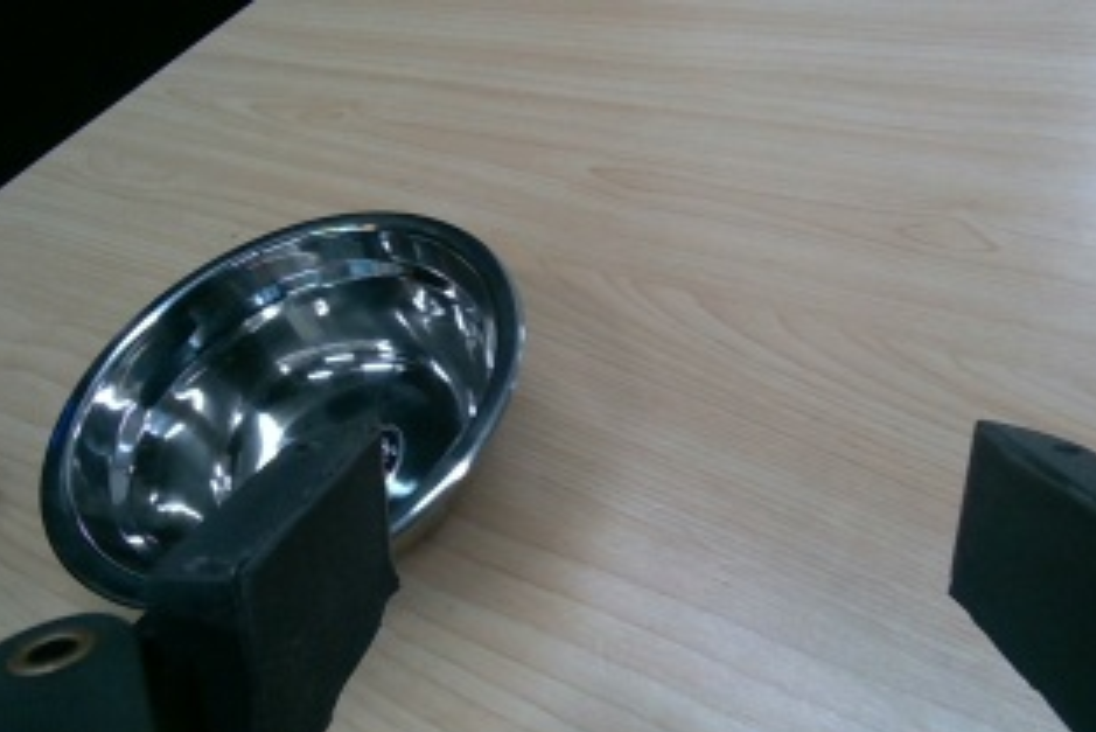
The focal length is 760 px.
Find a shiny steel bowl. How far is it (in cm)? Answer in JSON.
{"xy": [351, 323], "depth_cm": 25.4}
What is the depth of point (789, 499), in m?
0.208
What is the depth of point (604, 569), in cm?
20.6
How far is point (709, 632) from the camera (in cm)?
19.0
